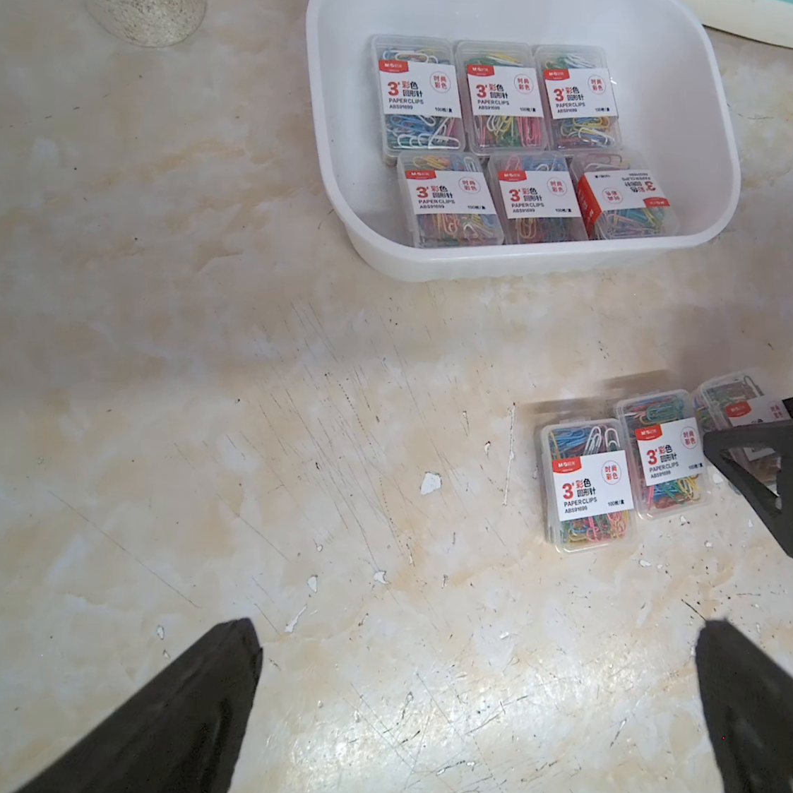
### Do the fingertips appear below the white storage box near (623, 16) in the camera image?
Yes.

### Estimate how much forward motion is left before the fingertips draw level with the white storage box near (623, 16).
30.9cm.

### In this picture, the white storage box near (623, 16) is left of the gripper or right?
Right.

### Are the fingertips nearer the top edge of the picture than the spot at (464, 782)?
Yes.

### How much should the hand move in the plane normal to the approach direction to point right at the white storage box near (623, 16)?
Right by 10.2cm, then up by 14.9cm.

